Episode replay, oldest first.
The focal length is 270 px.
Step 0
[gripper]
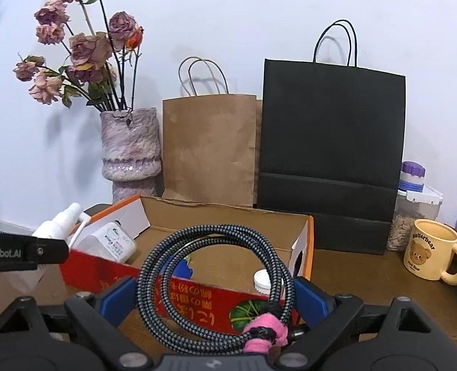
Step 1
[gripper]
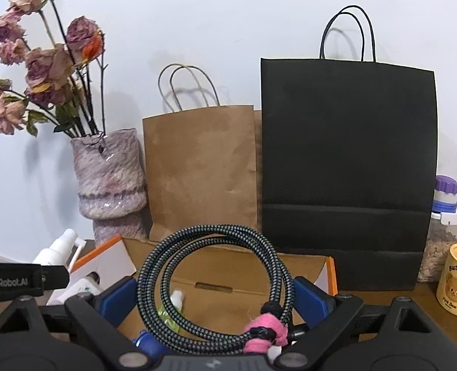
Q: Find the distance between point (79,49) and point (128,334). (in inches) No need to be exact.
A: 15 inches
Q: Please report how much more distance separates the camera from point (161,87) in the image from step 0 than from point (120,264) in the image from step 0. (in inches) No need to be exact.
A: 13 inches
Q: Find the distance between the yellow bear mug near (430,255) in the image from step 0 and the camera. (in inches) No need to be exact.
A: 14 inches
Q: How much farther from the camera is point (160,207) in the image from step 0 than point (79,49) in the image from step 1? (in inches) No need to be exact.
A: 8 inches
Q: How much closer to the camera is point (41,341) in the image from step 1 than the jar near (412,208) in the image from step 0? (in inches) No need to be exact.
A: 15 inches
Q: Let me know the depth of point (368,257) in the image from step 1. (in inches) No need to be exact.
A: 14 inches
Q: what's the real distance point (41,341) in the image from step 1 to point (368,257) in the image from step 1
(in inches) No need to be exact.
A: 16 inches
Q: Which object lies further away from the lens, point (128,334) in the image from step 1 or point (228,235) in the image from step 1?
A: point (128,334) in the image from step 1
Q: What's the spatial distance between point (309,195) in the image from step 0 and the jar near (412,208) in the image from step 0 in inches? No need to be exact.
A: 8 inches
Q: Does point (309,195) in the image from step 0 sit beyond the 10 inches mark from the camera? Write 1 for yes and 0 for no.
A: 1
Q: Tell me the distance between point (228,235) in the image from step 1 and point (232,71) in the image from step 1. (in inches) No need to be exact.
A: 15 inches
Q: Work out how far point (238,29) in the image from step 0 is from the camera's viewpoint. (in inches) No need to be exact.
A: 21 inches
